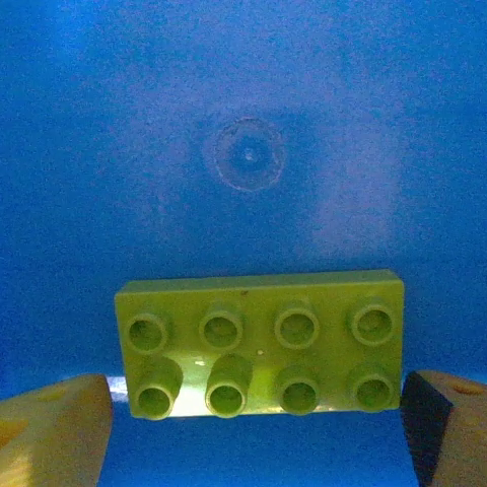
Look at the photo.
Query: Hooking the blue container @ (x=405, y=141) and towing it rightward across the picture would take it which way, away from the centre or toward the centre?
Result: away from the centre
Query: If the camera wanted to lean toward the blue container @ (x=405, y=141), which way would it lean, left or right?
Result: right
